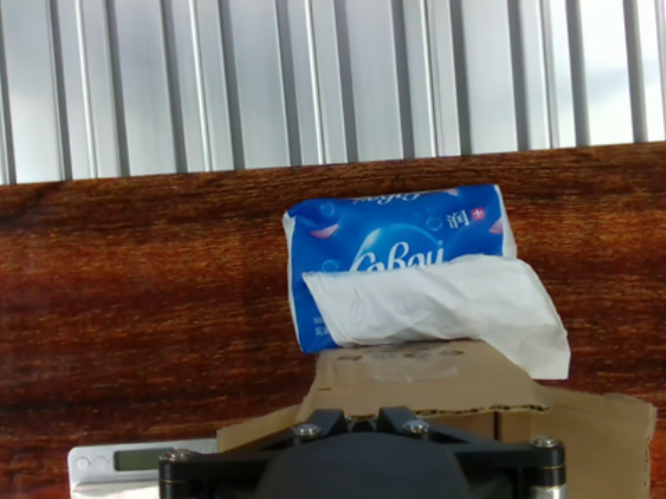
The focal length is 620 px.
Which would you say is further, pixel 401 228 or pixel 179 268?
pixel 179 268

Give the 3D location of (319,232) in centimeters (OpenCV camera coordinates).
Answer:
(-0.8, -1.1, 40.3)

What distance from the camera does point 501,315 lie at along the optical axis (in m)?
0.383

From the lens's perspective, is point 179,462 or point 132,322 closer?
point 179,462

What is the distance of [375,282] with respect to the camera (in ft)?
1.268

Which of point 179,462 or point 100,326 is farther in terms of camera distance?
point 100,326

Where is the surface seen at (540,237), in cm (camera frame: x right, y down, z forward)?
(14.5, -0.8, 43.1)

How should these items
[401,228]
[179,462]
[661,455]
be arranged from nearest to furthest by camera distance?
[179,462] < [401,228] < [661,455]

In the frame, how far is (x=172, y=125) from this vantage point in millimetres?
444

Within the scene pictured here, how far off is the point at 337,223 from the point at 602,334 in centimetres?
20.1

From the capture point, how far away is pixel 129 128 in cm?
44.6

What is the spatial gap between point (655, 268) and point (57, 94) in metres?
0.432

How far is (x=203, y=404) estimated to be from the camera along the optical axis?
0.443m

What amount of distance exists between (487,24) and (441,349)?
0.229 m

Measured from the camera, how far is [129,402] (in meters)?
0.446

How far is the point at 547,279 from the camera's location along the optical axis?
430mm

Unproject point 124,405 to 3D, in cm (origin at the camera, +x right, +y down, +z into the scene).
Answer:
(-14.5, 10.9, 44.6)

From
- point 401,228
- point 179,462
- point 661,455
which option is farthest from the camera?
point 661,455

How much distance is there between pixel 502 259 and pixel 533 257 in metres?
0.064

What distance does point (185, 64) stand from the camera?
1.457ft

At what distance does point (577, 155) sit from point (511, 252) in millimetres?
97

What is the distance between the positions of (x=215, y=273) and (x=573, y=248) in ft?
0.821

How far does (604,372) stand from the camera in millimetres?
428
